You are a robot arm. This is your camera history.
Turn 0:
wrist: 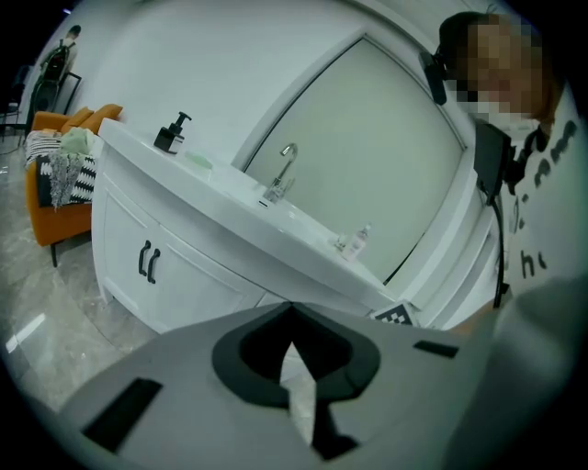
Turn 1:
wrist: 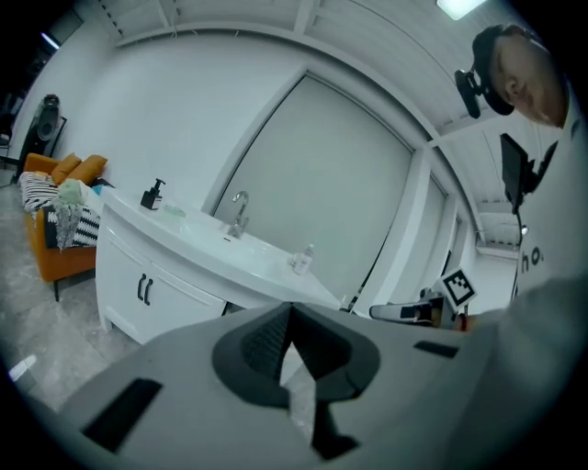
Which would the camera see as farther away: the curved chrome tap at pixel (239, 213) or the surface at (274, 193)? the surface at (274, 193)
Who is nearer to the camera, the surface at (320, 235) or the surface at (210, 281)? the surface at (210, 281)
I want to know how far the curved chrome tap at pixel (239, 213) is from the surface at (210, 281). 473 millimetres
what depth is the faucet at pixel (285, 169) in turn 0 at 598 millimetres
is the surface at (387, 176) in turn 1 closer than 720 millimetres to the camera no
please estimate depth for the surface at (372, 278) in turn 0 461 millimetres
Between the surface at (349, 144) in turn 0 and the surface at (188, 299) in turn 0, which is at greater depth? the surface at (349, 144) in turn 0
